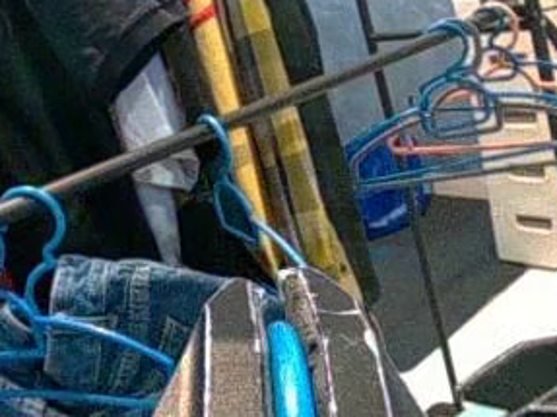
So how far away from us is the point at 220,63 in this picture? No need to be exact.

798 millimetres

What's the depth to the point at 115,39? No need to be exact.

712 millimetres

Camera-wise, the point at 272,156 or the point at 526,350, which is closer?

the point at 526,350

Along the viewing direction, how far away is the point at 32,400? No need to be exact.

572 millimetres

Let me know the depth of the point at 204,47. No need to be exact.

791 millimetres

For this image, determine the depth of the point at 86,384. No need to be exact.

554 millimetres

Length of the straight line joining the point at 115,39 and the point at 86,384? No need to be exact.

322 millimetres

